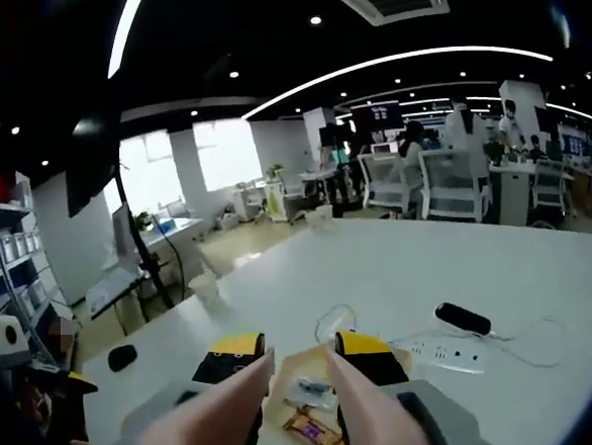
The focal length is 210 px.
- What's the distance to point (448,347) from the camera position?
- 23.3 cm.
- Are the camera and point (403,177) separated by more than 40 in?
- Yes.
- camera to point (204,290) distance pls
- 48.7 cm.
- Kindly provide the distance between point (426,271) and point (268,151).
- 568.4 cm.
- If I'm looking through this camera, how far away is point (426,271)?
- 44.4 cm.
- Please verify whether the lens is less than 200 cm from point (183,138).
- No.
